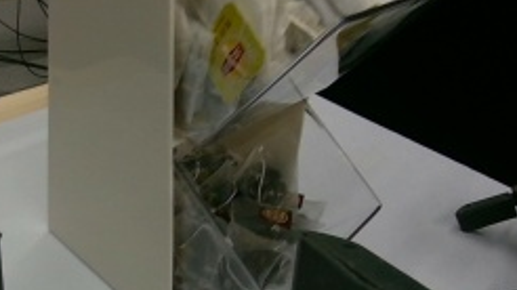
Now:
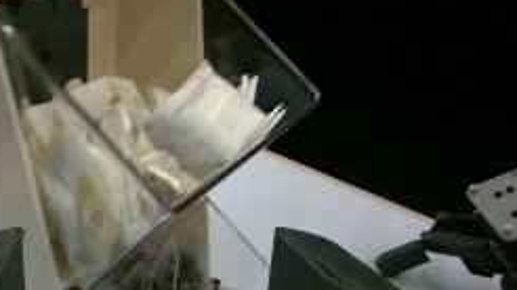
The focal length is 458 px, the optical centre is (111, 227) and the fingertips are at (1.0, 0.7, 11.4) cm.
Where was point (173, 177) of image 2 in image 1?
[311, 28]
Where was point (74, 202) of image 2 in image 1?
[211, 40]
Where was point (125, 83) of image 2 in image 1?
out of view
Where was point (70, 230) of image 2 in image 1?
[196, 76]
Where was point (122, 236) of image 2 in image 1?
[262, 72]
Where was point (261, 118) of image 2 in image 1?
out of view
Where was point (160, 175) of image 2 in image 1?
[299, 25]
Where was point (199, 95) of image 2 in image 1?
out of view
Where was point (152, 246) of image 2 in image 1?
[239, 152]
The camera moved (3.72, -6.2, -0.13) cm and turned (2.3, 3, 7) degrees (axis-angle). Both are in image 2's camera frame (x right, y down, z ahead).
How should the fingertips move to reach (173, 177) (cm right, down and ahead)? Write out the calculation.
In image 1: (311, 28)
Lens distortion: small
Corrected for the turn = (311, 28) rotated by (-2.3, -3, -7) degrees = (257, 33)
Parallax in y = 33 - 177 = -144 px
Pixels from centre = 33 - 227 = -194 px
Depth = (focal length × move down - pixels from centre × move ahead) / parallax = (458 × (-6.2) - (-194) × (-0.13)) / (-144) = (-2839.6 - 25.22) / (-144) = -2864.82 / (-144) = 19.9 cm
Right of the camera = (x - centre x) × depth / focal length = (173 - 111) × 19.9 / 458 = 2.7 cm
Down from the camera = (y - centre y) × depth / focal length = (177 - 227) × 19.9 / 458 = -2.2 cm
Offset = (right, down, depth) - fingertips = (2.7, -2.2, 19.9) - (1.0, 0.7, 11.4) = (1.7, -2.9, 8.5) cm
Between the fingers? no
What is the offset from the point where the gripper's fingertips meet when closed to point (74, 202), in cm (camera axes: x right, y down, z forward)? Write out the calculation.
In image 1: (211, 40)
Lens distortion: small
Corrected for the turn = (211, 40) rotated by (-2.3, -3, -7) degrees = (163, 54)
Parallax in y = 54 - 202 = -148 px
Pixels from centre = 54 - 227 = -173 px
Depth = (focal length × move down - pixels from centre × move ahead) / parallax = (458 × (-6.2) - (-173) × (-0.13)) / (-148) = (-2839.6 - 22.49) / (-148) = -2862.09 / (-148) = 19.3 cm
Right of the camera = (x - centre x) × depth / focal length = (74 - 111) × 19.3 / 458 = -1.6 cm
Down from the camera = (y - centre y) × depth / focal length = (202 - 227) × 19.3 / 458 = -1.1 cm
Offset = (right, down, depth) - fingertips = (-1.6, -1.1, 19.3) - (1.0, 0.7, 11.4) = (-2.6, -1.8, 7.9) cm
Between the fingers? no
